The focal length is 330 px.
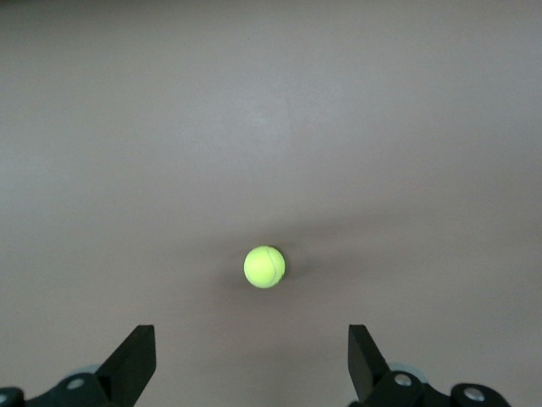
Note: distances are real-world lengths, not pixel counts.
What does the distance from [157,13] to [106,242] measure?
1.186 ft

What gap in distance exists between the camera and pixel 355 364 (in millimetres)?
137

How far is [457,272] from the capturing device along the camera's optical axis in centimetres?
53.6

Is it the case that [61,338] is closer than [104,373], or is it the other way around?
[104,373]

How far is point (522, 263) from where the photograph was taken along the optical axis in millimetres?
529

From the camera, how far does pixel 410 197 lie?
517 mm

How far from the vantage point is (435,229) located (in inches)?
20.69

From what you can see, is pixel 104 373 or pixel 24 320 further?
pixel 24 320

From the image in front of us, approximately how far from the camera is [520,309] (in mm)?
540

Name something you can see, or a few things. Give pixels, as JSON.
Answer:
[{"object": "ball", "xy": [264, 266]}]

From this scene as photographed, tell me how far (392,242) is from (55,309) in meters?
0.58

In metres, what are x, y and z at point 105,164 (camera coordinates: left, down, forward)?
(0.266, -0.068, 0.515)

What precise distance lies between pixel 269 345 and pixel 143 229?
11.46 inches

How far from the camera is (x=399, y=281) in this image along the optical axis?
1.775ft

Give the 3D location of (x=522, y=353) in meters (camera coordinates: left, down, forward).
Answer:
(-0.419, 0.245, 0.548)

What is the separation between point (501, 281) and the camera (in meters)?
0.54

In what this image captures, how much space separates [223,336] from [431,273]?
365 mm
